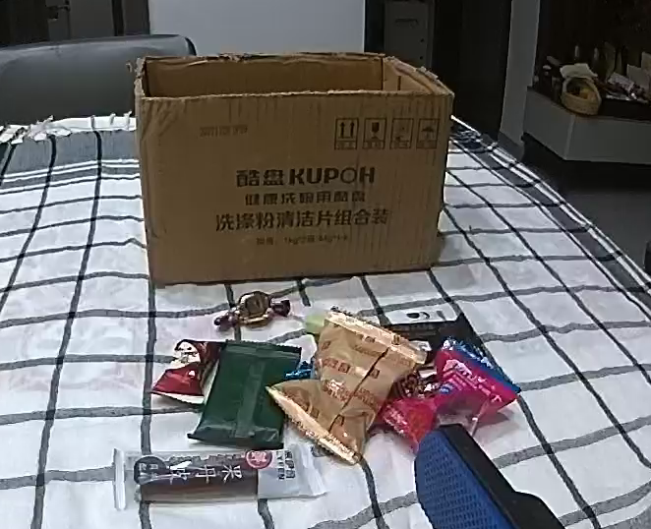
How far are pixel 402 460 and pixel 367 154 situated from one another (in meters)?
0.216

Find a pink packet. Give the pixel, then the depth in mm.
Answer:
[453,390], 338 mm

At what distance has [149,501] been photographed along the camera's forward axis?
285 mm

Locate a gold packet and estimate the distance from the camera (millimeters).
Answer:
(345, 385), 331 millimeters

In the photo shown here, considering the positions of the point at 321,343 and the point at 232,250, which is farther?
the point at 232,250

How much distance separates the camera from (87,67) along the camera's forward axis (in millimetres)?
849

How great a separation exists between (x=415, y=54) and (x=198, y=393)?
12.008 ft

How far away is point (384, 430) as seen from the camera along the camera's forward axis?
347mm

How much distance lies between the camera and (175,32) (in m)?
1.484

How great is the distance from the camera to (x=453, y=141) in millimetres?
808

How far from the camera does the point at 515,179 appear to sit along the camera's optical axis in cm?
70.6

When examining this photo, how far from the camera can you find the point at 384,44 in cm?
361.5

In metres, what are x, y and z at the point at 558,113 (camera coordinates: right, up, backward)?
(1.027, 0.621, -2.416)

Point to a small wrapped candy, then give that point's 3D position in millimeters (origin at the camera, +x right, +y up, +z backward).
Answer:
(254, 309), at (-50, -31, -424)

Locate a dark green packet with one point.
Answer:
[239,392]

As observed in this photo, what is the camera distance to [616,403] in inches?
14.94

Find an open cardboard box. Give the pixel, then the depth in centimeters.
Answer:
[291,169], 42.8 centimeters

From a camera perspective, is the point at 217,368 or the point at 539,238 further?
the point at 539,238

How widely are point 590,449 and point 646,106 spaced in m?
2.576

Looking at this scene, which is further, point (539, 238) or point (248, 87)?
point (539, 238)

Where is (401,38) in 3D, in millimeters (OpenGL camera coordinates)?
(531, 1388, -3606)

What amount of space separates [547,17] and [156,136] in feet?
8.479
